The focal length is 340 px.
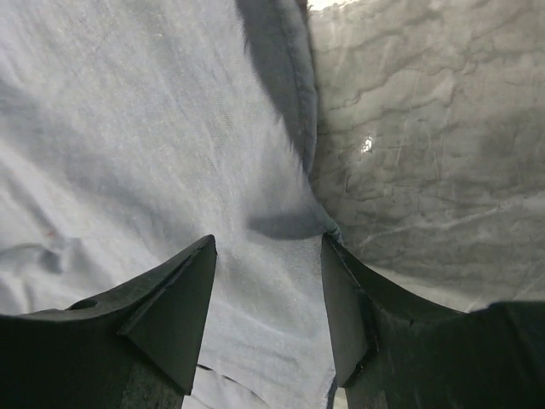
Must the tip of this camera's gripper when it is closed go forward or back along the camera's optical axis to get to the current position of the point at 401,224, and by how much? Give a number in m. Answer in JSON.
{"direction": "back", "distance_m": 0.020}

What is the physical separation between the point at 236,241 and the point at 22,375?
0.134 meters

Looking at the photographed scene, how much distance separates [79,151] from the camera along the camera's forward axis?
0.205 meters

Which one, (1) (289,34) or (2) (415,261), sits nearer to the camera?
(1) (289,34)

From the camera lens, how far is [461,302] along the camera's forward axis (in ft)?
0.438

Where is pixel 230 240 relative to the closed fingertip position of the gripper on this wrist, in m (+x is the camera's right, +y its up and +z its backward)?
(-0.021, -0.002, -0.031)

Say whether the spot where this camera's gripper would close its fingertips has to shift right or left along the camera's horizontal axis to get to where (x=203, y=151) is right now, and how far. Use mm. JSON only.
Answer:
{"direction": "left", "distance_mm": 31}

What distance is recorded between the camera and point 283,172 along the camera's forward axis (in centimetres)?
14.1

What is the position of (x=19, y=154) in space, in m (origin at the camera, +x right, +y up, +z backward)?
(-0.183, 0.034, -0.233)

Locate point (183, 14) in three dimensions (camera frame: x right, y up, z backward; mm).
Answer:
(-37, 73, -129)

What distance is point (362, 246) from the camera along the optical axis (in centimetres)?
14.3

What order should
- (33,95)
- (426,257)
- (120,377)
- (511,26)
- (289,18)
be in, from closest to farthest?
(120,377)
(511,26)
(289,18)
(426,257)
(33,95)

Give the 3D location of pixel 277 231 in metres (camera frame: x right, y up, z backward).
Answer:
(-0.001, -0.014, -0.159)

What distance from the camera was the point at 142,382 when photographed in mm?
74

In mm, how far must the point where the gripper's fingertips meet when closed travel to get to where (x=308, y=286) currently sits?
36

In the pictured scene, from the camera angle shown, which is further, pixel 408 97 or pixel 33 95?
pixel 33 95

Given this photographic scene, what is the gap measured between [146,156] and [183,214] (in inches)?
1.47

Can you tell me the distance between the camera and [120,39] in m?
0.151

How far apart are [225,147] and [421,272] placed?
100mm

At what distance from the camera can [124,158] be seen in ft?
0.621

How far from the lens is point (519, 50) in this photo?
0.088 meters

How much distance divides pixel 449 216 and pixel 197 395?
27.8cm

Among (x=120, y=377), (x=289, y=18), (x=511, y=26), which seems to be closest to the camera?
(x=120, y=377)

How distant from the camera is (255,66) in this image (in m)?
0.124

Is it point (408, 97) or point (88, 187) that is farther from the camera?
point (88, 187)

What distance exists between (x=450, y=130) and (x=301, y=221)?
7.0 cm

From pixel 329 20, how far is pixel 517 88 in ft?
0.191
